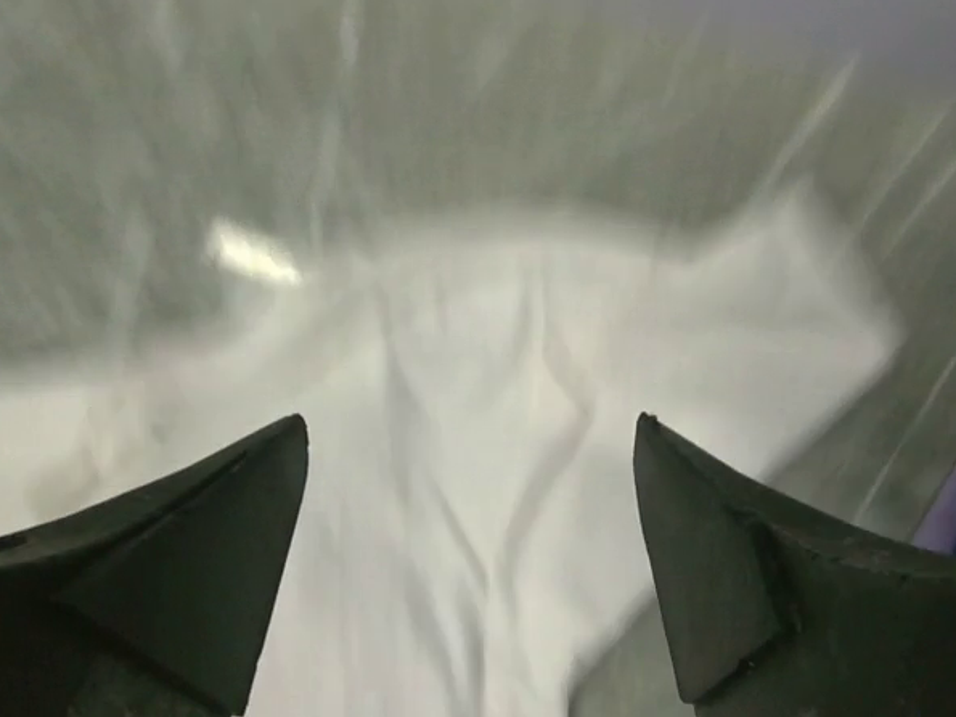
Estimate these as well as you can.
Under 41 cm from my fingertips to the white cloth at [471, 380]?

Yes

